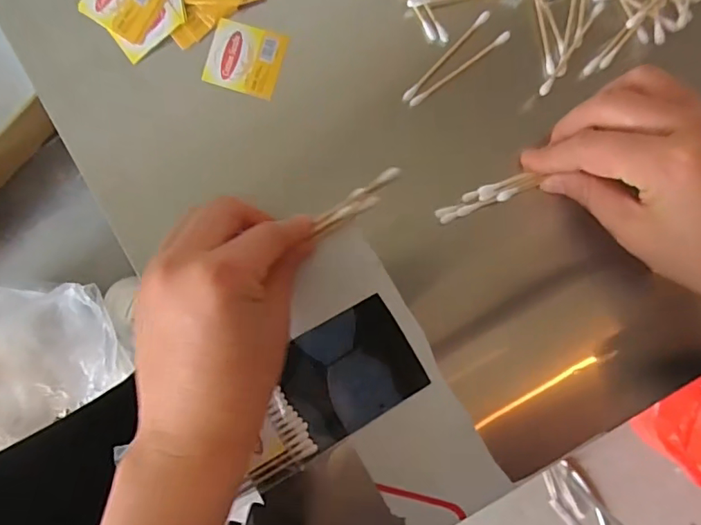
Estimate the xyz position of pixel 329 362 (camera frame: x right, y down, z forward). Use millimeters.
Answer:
(-12, 57, 295)

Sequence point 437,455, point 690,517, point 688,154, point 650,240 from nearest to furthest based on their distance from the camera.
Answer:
1. point 688,154
2. point 650,240
3. point 437,455
4. point 690,517

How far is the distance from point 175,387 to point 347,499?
0.142m

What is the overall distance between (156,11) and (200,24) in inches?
1.00

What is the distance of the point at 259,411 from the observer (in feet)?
0.772

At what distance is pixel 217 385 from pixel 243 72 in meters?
0.186

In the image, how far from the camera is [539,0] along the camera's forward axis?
0.303m

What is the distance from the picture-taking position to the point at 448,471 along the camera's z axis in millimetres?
293

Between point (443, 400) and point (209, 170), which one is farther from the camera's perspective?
point (209, 170)

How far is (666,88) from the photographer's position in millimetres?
244

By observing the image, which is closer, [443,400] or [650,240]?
[650,240]

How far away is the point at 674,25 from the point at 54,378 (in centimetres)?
70.3

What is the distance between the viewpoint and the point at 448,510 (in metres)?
0.292

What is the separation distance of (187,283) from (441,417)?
16.4 centimetres

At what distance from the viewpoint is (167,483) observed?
213mm

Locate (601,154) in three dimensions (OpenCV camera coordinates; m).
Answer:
(0.119, -0.051, 0.244)

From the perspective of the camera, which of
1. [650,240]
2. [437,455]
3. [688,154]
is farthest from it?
[437,455]

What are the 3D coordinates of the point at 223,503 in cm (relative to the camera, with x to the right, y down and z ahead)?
(-5.5, 10.4, 22.4)

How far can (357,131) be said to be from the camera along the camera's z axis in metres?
0.654

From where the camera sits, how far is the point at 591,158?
0.250 m

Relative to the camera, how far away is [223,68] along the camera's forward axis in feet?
1.003

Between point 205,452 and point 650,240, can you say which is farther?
point 650,240

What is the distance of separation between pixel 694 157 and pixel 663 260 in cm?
5.3
